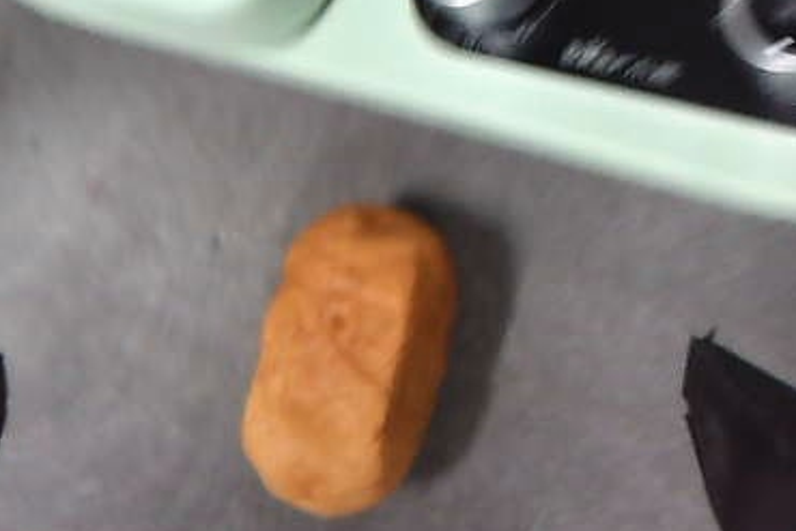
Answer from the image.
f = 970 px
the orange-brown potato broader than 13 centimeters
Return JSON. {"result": false}
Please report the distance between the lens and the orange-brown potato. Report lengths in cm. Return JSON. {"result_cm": 28}
